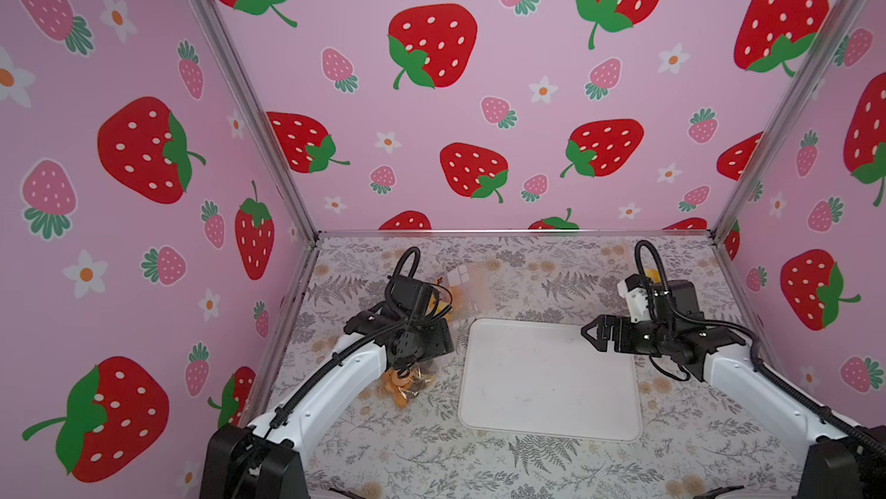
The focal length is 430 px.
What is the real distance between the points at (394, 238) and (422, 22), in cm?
57.4
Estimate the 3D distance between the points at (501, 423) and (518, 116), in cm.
69.2
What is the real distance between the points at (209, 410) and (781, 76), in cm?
137.4
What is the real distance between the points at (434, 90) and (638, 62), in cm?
44.1
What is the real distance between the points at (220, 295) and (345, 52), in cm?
56.0
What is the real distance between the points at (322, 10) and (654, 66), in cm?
68.3
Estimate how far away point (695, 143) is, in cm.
106.2
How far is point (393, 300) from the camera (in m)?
0.661
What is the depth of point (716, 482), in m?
0.818
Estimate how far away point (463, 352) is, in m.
0.993
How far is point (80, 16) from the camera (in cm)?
57.5
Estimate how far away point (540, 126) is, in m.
1.022
